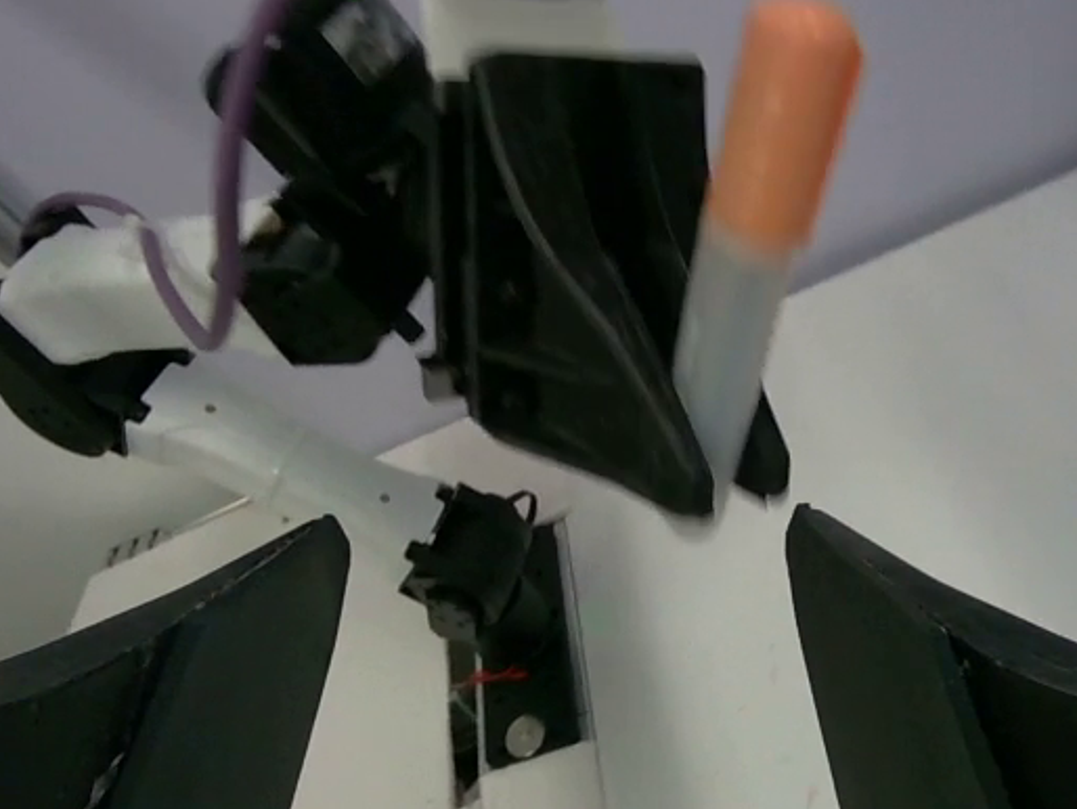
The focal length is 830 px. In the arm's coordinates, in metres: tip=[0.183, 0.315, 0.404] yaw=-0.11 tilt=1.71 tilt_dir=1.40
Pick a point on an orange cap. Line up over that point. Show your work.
Orange cap: at (797, 72)
Where the gripper would land: below the picture
Error right in the picture: about 0.063 m
Error up in the picture: about 0.047 m
Picture right, in the arm's axes = (cos(yaw), sin(yaw)) = (cos(-0.11), sin(-0.11)) = (0.994, -0.110)
Picture up, in the arm's axes = (-sin(yaw), cos(yaw)) = (0.110, 0.994)
Move = error right * picture right + error up * picture up = 0.063 * (0.994, -0.110) + 0.047 * (0.110, 0.994) = (0.068, 0.040) m
Target = tip + move = (0.183, 0.315) + (0.068, 0.040) = (0.251, 0.355) m
Length of the move = sqrt(0.068^2 + 0.040^2) = 0.079 m
Already lined up (within 0.02 m)? 0.079 >= 0.02, so no
